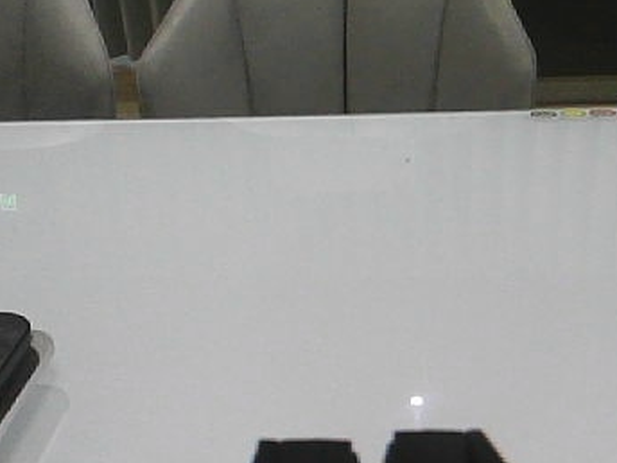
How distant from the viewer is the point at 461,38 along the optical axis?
1056mm

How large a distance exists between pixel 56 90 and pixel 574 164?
65.5 cm

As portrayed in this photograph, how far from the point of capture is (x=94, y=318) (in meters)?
0.531

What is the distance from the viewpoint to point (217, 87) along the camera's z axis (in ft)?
3.644

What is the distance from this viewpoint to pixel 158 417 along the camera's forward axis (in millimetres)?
435

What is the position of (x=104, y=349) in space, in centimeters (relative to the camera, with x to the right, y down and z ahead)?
(-11.3, 6.6, 49.8)

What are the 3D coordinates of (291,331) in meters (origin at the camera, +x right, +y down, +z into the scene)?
(-0.010, 0.057, 0.504)

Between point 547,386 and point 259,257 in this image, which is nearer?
point 547,386

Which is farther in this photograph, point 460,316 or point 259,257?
point 259,257

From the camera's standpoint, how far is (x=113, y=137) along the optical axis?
841mm

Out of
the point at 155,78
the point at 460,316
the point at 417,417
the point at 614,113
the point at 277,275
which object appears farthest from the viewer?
the point at 155,78

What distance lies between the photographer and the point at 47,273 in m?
0.587

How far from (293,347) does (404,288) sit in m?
0.092

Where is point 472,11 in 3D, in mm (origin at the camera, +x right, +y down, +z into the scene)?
(193, -258, 1042)

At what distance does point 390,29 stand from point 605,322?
27.32 inches

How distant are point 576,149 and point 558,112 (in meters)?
0.102

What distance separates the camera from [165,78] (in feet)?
3.520

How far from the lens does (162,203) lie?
0.690 meters

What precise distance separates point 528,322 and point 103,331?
0.802 ft

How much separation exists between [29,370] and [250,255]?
0.196m

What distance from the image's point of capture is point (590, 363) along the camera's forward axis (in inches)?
18.05

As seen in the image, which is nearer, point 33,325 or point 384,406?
point 384,406

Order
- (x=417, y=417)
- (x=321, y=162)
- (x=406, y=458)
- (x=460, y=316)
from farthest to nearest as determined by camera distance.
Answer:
(x=321, y=162), (x=460, y=316), (x=417, y=417), (x=406, y=458)
